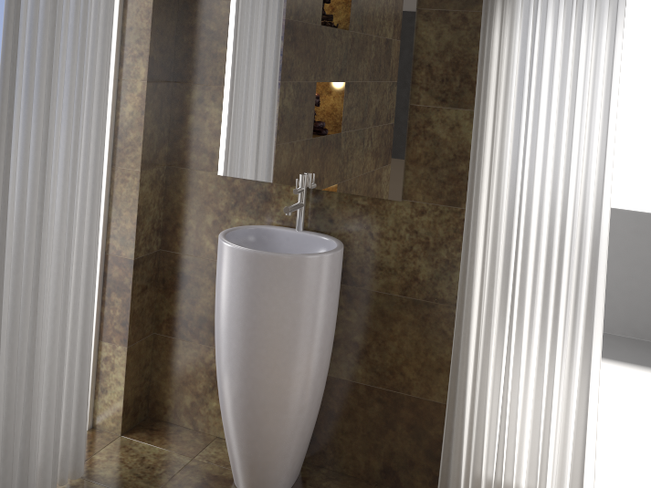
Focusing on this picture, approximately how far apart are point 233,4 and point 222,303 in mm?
1176

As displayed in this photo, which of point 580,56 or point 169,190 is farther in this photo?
point 169,190

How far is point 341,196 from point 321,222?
0.13 meters

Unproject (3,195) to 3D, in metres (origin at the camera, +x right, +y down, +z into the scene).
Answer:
(-0.97, -0.14, 2.35)

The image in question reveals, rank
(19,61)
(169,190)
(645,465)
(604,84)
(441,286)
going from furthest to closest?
(645,465) > (169,190) > (441,286) > (604,84) > (19,61)

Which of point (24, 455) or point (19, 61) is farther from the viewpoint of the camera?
point (24, 455)

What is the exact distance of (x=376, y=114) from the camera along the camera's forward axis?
9.73 feet

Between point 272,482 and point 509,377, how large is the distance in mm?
914

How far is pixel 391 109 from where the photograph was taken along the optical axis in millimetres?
2942

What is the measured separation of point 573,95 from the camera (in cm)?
270

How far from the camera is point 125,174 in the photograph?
316 cm

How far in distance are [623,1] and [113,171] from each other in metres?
2.01

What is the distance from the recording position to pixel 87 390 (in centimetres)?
296

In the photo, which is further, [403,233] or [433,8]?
[403,233]

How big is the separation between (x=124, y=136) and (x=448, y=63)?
1313 mm

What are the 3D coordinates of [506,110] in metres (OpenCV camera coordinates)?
(0.63, -0.46, 2.77)

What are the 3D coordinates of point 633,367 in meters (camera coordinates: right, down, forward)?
(1.72, 0.66, 4.84)

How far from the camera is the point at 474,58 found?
2813 mm

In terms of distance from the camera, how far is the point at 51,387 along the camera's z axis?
109 inches

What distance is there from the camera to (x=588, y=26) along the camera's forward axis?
8.68 ft

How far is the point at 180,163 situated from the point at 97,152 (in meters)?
0.58

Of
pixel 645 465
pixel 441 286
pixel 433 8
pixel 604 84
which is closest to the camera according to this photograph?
pixel 604 84

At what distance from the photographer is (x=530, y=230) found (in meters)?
2.86
